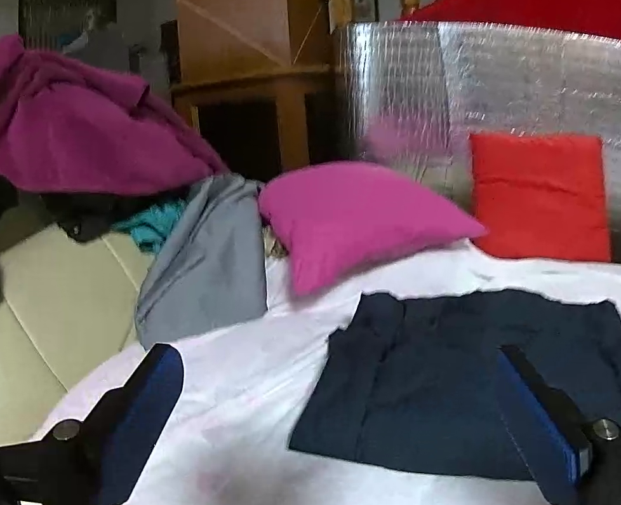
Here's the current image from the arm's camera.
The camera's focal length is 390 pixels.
distance between the spot at (148,121) and the red pillow at (540,197) (cm): 96.4
magenta pillow pixel: (366,215)
pixel of the silver foil panel: (498,83)
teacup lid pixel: Not in view.
estimated 3D distance, the dark navy garment at (478,387) to the spot at (130,26) (cm): 547.4
the spot at (599,392) camera depth (cm): 37.2
